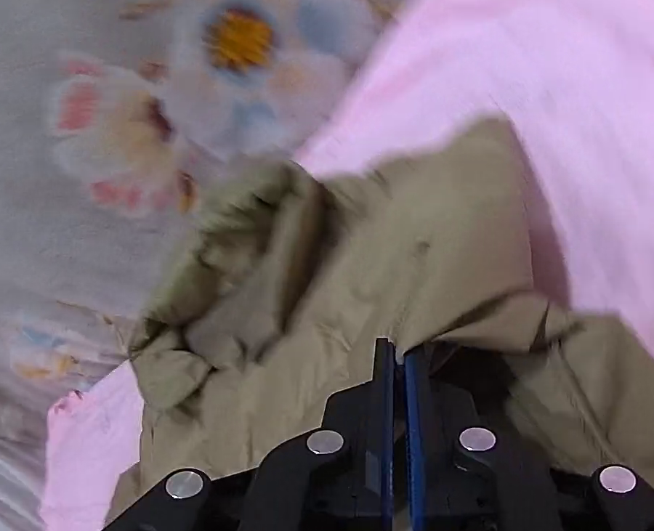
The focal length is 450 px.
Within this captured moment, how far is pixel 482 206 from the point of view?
0.15m

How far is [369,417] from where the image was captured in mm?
94

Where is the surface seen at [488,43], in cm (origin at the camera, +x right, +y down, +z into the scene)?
(11.3, -16.0, 28.0)

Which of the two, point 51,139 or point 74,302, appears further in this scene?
point 74,302

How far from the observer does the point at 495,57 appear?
264 mm

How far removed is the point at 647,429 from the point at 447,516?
0.07 m

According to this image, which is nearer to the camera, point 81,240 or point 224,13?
point 224,13

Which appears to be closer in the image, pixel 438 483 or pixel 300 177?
pixel 438 483

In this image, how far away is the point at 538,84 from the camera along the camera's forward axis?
0.699 feet

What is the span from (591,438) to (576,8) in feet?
0.83

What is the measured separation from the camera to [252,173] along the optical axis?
311 mm

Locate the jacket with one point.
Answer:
(365, 277)

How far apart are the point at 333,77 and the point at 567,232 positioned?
1.089 ft

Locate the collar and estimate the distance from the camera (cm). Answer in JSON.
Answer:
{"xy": [240, 217], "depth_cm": 31.5}

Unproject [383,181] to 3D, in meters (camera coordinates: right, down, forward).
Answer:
(0.033, -0.050, 0.261)

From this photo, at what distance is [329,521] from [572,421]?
0.08 meters

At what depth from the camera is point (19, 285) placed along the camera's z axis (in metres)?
0.56

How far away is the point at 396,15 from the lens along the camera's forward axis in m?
0.38

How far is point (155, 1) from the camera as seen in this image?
1.108 ft
